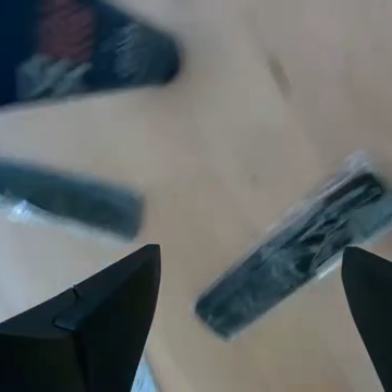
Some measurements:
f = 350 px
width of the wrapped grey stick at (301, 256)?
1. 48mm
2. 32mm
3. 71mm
2
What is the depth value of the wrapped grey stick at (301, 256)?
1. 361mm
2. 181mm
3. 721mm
2
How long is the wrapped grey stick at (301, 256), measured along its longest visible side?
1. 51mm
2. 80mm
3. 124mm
3
